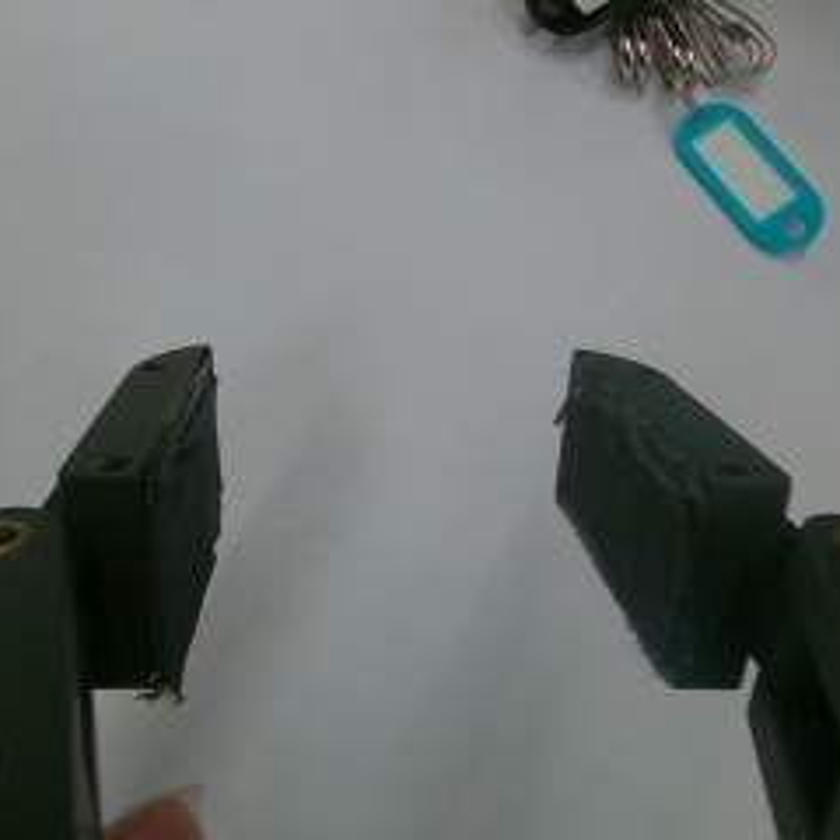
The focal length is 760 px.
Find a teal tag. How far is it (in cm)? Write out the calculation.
Location: (754, 183)
Edges: (690, 113), (807, 243)
Apparent size = sqrt((807 - 690)^2 + (243 - 113)^2) = 175 px
Physical size: about 4.7 cm
Depth = focal length * physical size / apparent size = 760 * 4.7 / 175 = 20.4 cm
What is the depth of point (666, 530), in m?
0.08
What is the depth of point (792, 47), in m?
0.23
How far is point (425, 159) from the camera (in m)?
0.19
